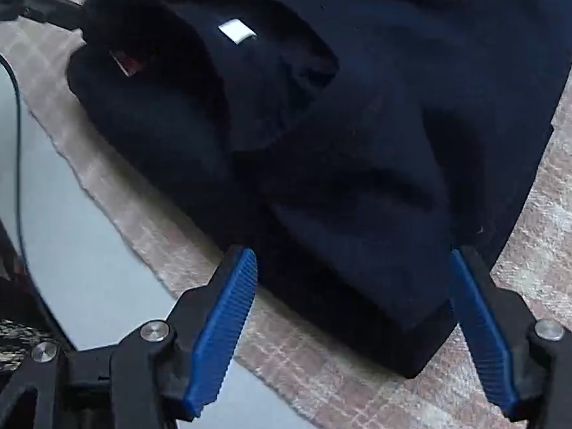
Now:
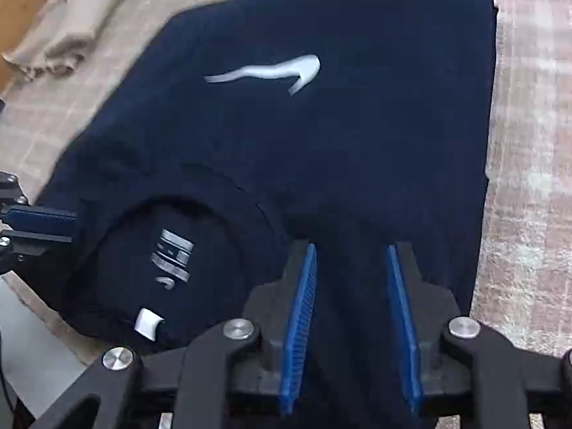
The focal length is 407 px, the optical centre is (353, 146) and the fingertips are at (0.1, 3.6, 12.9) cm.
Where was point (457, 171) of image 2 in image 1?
[531, 117]
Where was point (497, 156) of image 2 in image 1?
[561, 120]
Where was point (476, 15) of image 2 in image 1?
out of view
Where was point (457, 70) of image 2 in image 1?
[552, 29]
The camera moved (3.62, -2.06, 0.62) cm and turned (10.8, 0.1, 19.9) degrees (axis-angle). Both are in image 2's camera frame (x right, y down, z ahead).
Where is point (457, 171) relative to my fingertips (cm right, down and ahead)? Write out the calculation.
In image 1: (531, 117)
Lens distortion: too large to triangulate
Estimated depth ≈ 18.9 cm
Right of the camera ≈ 5.0 cm
Down from the camera ≈ 1.2 cm
From the fingertips = (right, down, depth) - fingertips = (5.0, 1.2, 18.9) - (0.1, 3.6, 12.9) = (4.9, -2.4, 6.0) cm
Would closing now pinch that exact spot? no
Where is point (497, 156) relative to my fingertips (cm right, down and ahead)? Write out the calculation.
In image 1: (561, 120)
Lens distortion: too large to triangulate
Estimated depth ≈ 21.1 cm
Right of the camera ≈ 7.8 cm
Down from the camera ≈ 0.5 cm
From the fingertips = (right, down, depth) - fingertips = (7.8, 0.5, 21.1) - (0.1, 3.6, 12.9) = (7.7, -3.1, 8.2) cm
Would closing now pinch that exact spot? no
